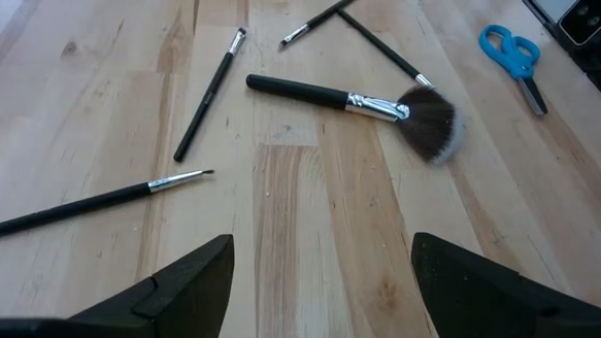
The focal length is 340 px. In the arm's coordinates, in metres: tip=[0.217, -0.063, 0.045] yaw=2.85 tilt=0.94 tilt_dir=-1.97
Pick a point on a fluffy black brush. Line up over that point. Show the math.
Fluffy black brush: pixel (373, 103)
Spot straight below the gripper: (296, 297)
Offset right in the picture ≈ 0.052 m
Offset up in the picture ≈ 0.129 m
Picture right, in the arm's axes = (cos(yaw), sin(yaw)) = (cos(2.85), sin(2.85)) = (-0.958, 0.287)
Picture up, in the arm's axes = (-sin(yaw), cos(yaw)) = (-0.287, -0.958)
Move = offset right × picture right + offset up × picture up = 0.052 × (-0.958, 0.287) + 0.129 × (-0.287, -0.958) = (-0.087, -0.109) m
New position = tip + move = (0.217, -0.063) + (-0.087, -0.109) = (0.130, -0.172) m
Distance to move = √((-0.087)² + (-0.109)²) = 0.139 m
Already lined up (within 0.02 m)? 0.139 ≥ 0.02, so no
